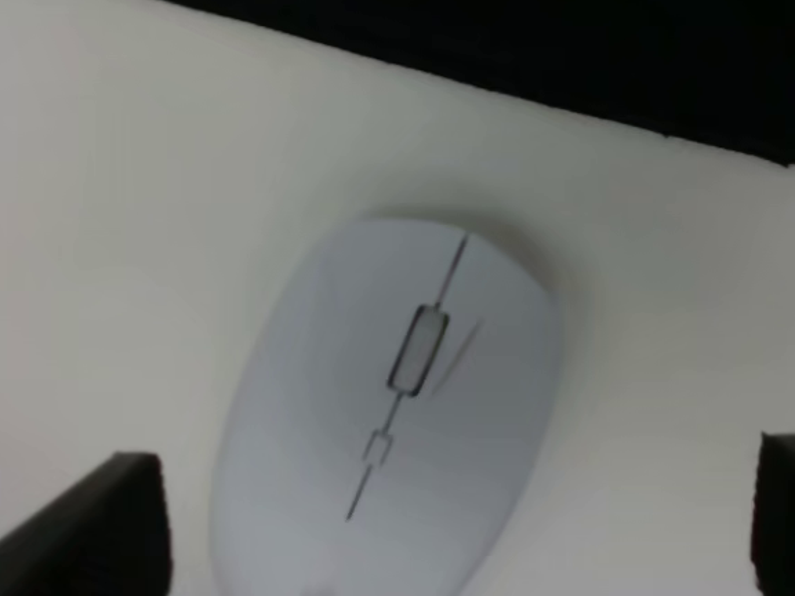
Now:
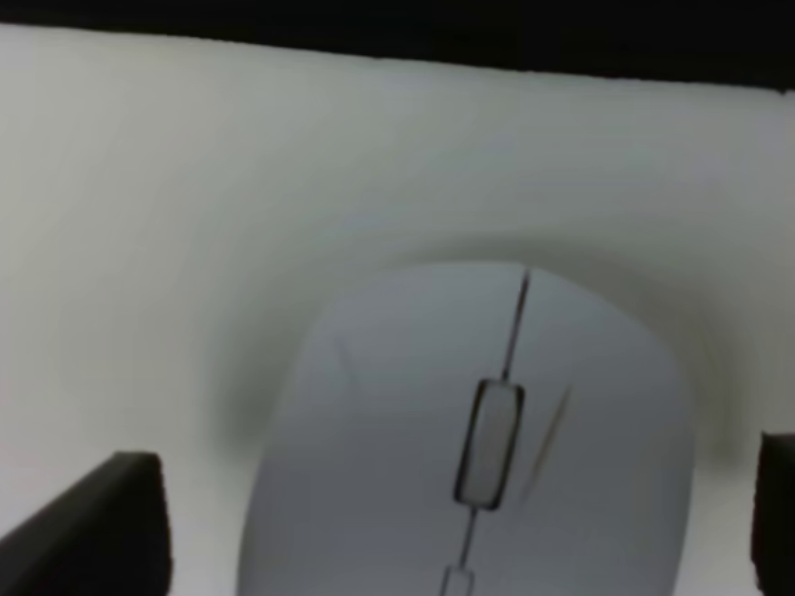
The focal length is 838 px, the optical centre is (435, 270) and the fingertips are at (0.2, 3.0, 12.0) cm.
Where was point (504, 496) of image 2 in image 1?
[423, 388]
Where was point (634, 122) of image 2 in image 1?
[561, 140]
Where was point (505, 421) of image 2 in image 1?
[432, 337]
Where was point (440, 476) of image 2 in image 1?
[378, 370]
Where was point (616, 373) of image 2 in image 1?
[513, 320]
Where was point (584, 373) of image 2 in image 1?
[491, 316]
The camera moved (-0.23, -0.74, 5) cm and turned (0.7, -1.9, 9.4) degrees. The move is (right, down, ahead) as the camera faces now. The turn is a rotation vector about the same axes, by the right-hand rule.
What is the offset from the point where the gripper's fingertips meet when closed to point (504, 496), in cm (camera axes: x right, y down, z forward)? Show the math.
In image 1: (423, 388)
Lens distortion: small
Without the rotation = (423, 388) rotated by (-0.7, 1.9, -9.4) degrees = (471, 397)
Disparity in y = 397 - 496 = -99 px
Pixels from centre = 397 - 270 = 127 px
Depth = (focal length * move down - pixels from centre * move ahead) / disparity = (838 * (-0.74) - 127 * 5) / (-99) = (-620.12 - 635) / (-99) = -1255.12 / (-99) = 12.7 cm
Right of the camera = (x - centre x) * depth / focal length = (504 - 435) * 12.7 / 838 = 1.0 cm
Down from the camera = (y - centre y) * depth / focal length = (496 - 270) * 12.7 / 838 = 3.4 cm
Offset = (right, down, depth) - fingertips = (1.0, 3.4, 12.7) - (0.2, 3.0, 12.0) = (0.8, 0.4, 0.7) cm
Between the fingers? yes
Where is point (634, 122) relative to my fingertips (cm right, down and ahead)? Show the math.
In image 1: (561, 140)
Lens distortion: small
Without the rotation = (561, 140) rotated by (-0.7, 1.9, -9.4) degrees = (567, 129)
Disparity in x = 567 - 634 = -67 px
Pixels from centre = 567 - 435 = 132 px
Depth = (focal length * move right - pixels from centre * move ahead) / disparity = (838 * (-0.23) - 132 * 5) / (-67) = (-192.74 - 660) / (-67) = -852.74 / (-67) = 12.7 cm
Right of the camera = (x - centre x) * depth / focal length = (634 - 435) * 12.7 / 838 = 3.0 cm
Down from the camera = (y - centre y) * depth / focal length = (122 - 270) * 12.7 / 838 = -2.2 cm
Offset = (right, down, depth) - fingertips = (3.0, -2.2, 12.7) - (0.2, 3.0, 12.0) = (2.8, -5.2, 0.7) cm
Between the fingers? no
